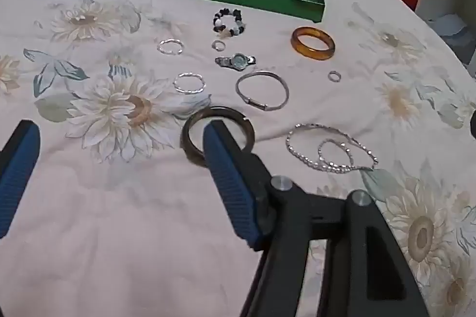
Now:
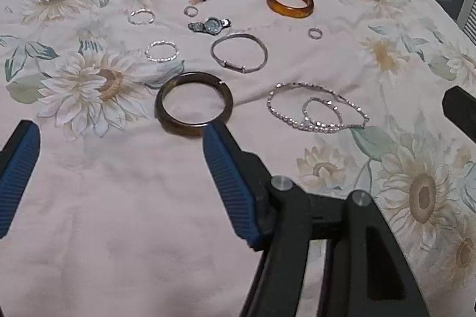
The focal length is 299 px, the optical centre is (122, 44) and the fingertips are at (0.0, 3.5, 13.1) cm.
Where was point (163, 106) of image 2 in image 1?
[189, 136]
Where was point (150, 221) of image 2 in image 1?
[167, 247]
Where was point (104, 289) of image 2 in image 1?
[116, 307]
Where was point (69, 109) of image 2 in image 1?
[97, 132]
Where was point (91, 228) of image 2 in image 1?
[109, 249]
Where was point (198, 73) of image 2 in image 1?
[223, 108]
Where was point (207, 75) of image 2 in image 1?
[232, 111]
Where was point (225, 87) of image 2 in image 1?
[248, 123]
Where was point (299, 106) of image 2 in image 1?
[315, 146]
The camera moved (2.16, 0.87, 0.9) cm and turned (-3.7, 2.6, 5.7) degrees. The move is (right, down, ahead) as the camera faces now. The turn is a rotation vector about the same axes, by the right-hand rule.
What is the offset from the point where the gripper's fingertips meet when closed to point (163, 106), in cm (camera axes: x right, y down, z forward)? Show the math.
In image 1: (189, 136)
Lens distortion: too large to triangulate
Depth ≈ 28.5 cm
Right of the camera ≈ 4.1 cm
Down from the camera ≈ 6.0 cm
From the fingertips = (right, down, depth) − fingertips = (4.1, 6.0, 28.5) − (0.0, 3.5, 13.1) = (4.1, 2.5, 15.4) cm
Between the fingers? no
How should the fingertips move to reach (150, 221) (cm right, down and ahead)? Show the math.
In image 1: (167, 247)
Lens distortion: too large to triangulate
Depth ≈ 19.9 cm
Right of the camera ≈ 2.2 cm
Down from the camera ≈ 13.6 cm
From the fingertips = (right, down, depth) − fingertips = (2.2, 13.6, 19.9) − (0.0, 3.5, 13.1) = (2.2, 10.1, 6.8) cm
Between the fingers? no
